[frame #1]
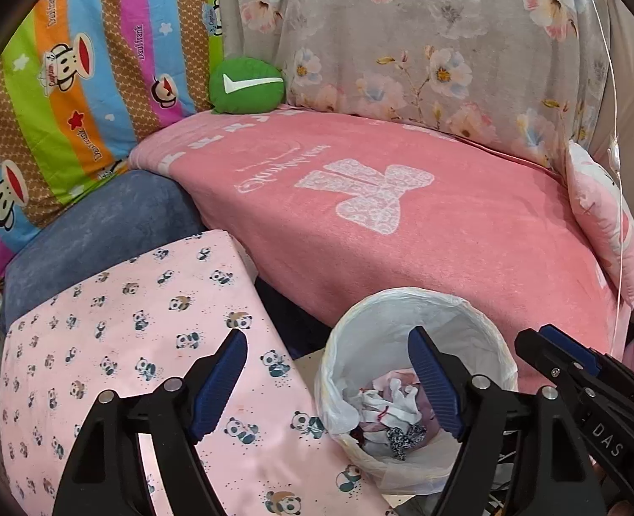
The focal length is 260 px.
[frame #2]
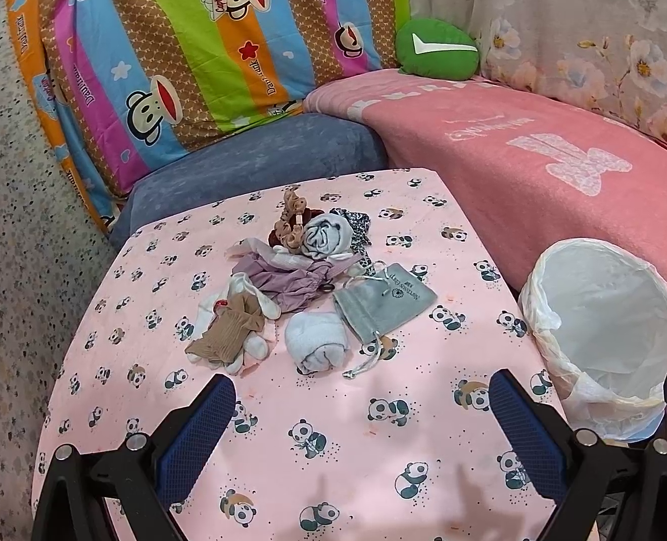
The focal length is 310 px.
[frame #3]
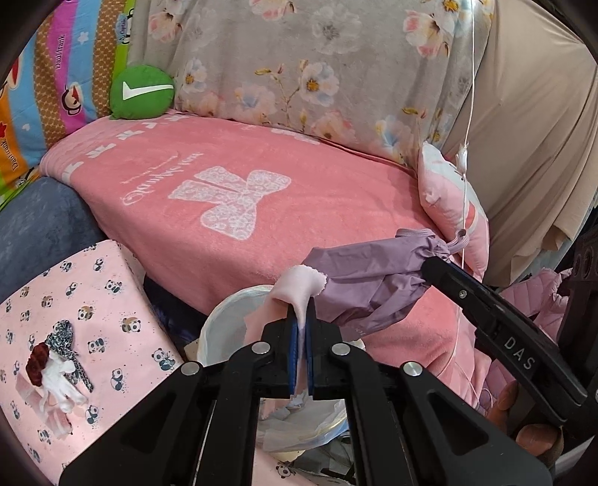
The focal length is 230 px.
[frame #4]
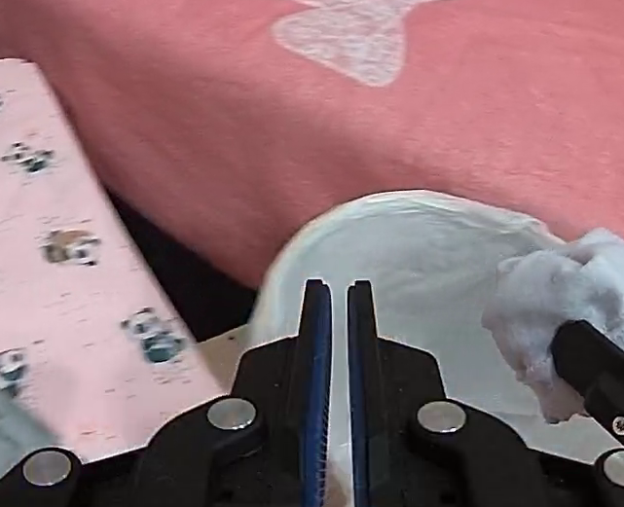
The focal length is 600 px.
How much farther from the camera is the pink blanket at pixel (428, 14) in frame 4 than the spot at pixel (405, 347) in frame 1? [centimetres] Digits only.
10.2

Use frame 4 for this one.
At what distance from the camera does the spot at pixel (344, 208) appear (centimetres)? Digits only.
37.1

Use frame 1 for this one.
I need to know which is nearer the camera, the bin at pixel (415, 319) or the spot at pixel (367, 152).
bin at pixel (415, 319)

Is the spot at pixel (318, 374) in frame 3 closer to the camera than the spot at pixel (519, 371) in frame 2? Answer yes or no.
Yes

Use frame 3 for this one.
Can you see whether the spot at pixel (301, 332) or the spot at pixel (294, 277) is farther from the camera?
spot at pixel (294, 277)

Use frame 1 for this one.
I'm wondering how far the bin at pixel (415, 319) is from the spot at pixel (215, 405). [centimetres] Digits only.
33.2

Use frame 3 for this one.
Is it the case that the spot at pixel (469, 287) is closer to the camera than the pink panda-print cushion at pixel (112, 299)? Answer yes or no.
Yes

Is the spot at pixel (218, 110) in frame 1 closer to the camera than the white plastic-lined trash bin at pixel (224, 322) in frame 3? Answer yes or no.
No

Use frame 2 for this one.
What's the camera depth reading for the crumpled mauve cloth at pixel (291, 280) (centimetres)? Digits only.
33.4

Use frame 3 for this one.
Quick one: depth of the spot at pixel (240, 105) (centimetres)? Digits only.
81.2

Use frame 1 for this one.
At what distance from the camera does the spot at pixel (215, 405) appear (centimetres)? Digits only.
7.9

